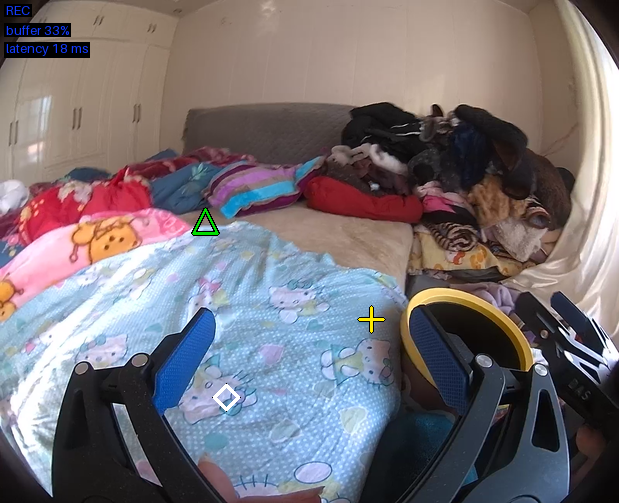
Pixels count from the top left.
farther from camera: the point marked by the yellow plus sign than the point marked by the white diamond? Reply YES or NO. YES.
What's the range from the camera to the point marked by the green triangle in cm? 77.5 cm.
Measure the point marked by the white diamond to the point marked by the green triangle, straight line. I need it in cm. 67.1 cm.
